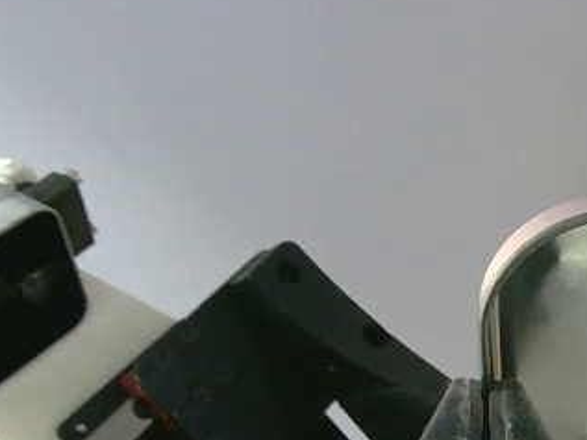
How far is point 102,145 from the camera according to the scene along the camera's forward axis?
65.9cm

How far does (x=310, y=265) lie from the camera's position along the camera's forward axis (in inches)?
9.86

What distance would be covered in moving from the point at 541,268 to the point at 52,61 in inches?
22.19

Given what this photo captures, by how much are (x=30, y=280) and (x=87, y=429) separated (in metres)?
0.042

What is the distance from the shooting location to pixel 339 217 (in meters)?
0.677

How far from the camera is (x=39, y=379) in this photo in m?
0.234

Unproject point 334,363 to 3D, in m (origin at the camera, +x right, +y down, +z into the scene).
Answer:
(0.012, 0.041, 0.233)

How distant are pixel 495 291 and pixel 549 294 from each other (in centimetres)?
1.1

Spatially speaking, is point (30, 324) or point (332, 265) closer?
point (30, 324)

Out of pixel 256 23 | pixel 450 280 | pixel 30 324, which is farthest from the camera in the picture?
pixel 450 280

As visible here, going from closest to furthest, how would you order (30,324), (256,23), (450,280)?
1. (30,324)
2. (256,23)
3. (450,280)

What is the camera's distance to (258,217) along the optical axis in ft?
2.214

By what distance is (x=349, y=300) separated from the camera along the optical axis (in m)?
0.245

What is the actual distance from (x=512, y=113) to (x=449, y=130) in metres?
0.056

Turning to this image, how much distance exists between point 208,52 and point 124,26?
0.058m

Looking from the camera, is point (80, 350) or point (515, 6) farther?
point (515, 6)

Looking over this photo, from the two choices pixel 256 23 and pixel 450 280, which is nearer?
pixel 256 23

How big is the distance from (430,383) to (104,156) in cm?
47.8

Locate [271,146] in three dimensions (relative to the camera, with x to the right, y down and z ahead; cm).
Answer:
(-1.4, -5.6, 66.4)

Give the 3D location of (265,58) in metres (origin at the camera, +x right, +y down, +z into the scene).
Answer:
(-0.017, -0.122, 0.651)

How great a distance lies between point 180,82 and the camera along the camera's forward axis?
0.653m

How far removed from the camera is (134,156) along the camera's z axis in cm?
66.2

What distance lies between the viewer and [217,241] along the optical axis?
677mm
